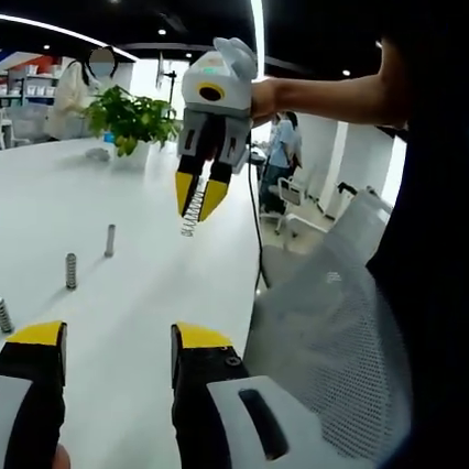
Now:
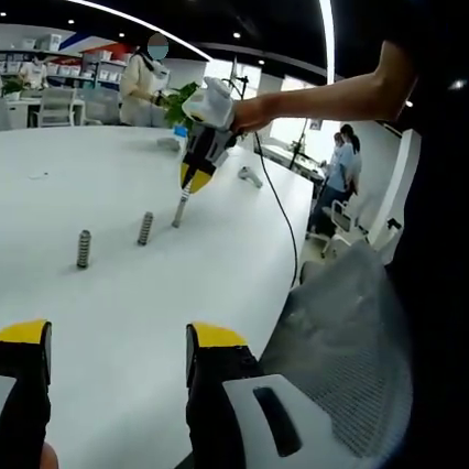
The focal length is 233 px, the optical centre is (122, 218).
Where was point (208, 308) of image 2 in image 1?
[161, 353]
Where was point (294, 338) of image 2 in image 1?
[269, 356]
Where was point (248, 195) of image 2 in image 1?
hidden
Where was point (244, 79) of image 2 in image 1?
[172, 75]
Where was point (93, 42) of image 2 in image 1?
[18, 58]
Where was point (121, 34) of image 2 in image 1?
[46, 46]
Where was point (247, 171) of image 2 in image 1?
hidden
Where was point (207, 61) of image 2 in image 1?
[134, 62]
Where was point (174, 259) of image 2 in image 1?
[112, 299]
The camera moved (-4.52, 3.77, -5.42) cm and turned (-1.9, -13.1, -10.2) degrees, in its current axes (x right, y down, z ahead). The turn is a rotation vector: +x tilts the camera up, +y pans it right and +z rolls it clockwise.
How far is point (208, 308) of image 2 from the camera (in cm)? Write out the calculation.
Same point in image 1: (161, 353)
Lens distortion: too large to triangulate
Depth by eye ≈ 28.1 cm
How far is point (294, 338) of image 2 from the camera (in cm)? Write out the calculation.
Same point in image 1: (269, 356)
Lens distortion: too large to triangulate
Depth by eye ≈ 24.0 cm
